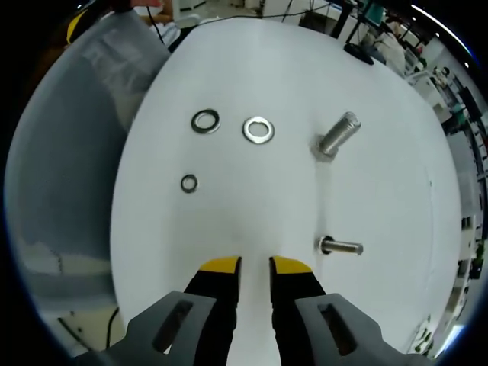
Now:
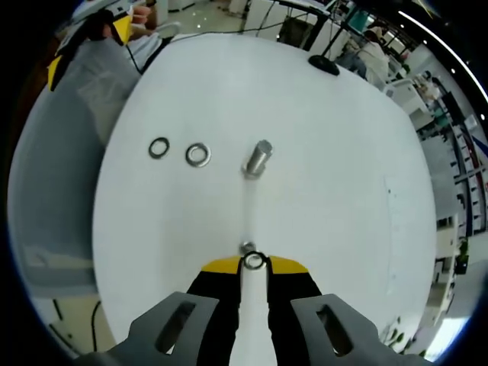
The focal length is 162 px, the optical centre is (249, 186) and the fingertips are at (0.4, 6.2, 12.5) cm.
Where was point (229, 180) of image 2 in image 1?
[298, 161]
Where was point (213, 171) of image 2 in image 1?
[278, 150]
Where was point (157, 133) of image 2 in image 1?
[201, 105]
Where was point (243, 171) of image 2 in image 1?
[315, 151]
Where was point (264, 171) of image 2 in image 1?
[337, 151]
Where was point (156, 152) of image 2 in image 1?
[201, 126]
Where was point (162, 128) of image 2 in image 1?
[206, 100]
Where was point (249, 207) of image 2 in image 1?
[324, 194]
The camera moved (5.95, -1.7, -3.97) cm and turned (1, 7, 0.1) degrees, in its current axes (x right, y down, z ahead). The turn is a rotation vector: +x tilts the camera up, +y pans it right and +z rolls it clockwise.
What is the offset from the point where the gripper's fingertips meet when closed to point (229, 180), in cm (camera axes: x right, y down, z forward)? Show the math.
Match in image 1: (298, 161)
Lens distortion: small
With the camera's turn undone = (298, 161) rotated by (-1, -7, -0.1) degrees = (277, 164)
Shift in x = 277 - 229 = 48 px
Pixels from centre = 277 - 249 = 28 px
Depth = (focal length * move right - pixels from centre * move ahead) / shift = (162 * 5.95 - 28 * (-3.97)) / 48 = (963.9 - (-111.16)) / 48 = 1075.06 / 48 = 22.4 cm
Right of the camera = (x - centre x) * depth / focal length = (229 - 249) * 22.4 / 162 = -2.8 cm
Down from the camera = (y - centre y) * depth / focal length = (180 - 186) * 22.4 / 162 = -0.8 cm
Offset = (right, down, depth) - fingertips = (-2.8, -0.8, 22.4) - (0.4, 6.2, 12.5) = (-3.2, -7.0, 9.9) cm
Between the fingers? no
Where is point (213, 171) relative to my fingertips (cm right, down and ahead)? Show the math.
Match in image 1: (278, 150)
Lens distortion: small
With the camera's turn undone = (278, 150) rotated by (-1, -7, -0.1) degrees = (258, 153)
Shift in x = 258 - 213 = 45 px
Pixels from centre = 258 - 249 = 9 px
Depth = (focal length * move right - pixels from centre * move ahead) / shift = (162 * 5.95 - 9 * (-3.97)) / 45 = (963.9 - (-35.73)) / 45 = 999.63 / 45 = 22.2 cm
Right of the camera = (x - centre x) * depth / focal length = (213 - 249) * 22.2 / 162 = -4.9 cm
Down from the camera = (y - centre y) * depth / focal length = (171 - 186) * 22.2 / 162 = -2.1 cm
Offset = (right, down, depth) - fingertips = (-4.9, -2.1, 22.2) - (0.4, 6.2, 12.5) = (-5.3, -8.3, 9.7) cm
Between the fingers? no
